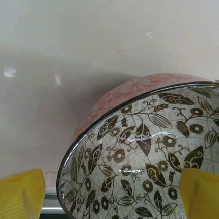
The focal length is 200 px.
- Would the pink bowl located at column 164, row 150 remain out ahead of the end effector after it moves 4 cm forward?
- Yes.
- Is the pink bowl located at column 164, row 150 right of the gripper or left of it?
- Right, that's it.
